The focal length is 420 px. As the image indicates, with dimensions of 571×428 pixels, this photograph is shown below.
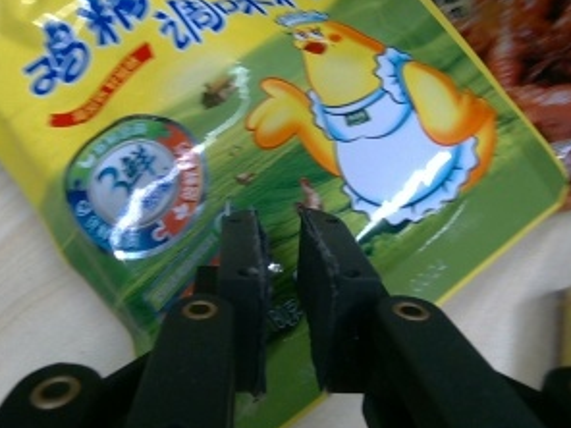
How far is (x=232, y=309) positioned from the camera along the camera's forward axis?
6.8cm

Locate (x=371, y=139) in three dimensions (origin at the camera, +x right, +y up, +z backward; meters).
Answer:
(0.026, 0.023, -0.132)

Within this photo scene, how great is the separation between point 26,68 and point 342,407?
14.4 cm

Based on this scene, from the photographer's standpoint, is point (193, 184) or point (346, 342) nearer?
point (346, 342)

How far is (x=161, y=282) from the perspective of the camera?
0.353 feet

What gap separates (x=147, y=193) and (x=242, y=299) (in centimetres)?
6.1

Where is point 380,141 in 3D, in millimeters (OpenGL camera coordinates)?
(29, 22, -132)

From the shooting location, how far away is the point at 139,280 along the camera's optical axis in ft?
0.379

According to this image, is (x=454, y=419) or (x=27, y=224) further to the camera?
(x=27, y=224)

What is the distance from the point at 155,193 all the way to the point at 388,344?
0.083 m

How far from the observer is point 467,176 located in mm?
134

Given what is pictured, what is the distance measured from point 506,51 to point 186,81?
0.399ft

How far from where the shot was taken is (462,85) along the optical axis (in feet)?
0.444

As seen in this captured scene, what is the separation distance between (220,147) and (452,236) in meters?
0.075

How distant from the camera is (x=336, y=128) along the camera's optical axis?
13.1 centimetres

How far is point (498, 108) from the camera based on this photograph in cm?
13.7

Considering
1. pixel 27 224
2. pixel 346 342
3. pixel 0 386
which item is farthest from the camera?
pixel 27 224

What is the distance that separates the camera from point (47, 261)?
0.136 metres

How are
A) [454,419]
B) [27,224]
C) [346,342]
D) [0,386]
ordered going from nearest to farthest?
[454,419], [346,342], [0,386], [27,224]

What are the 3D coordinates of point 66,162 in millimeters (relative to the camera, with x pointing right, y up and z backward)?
(-67, 16, -121)

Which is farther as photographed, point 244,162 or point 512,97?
point 512,97

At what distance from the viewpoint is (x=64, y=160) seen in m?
0.122

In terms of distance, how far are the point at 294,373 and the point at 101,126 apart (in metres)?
0.091
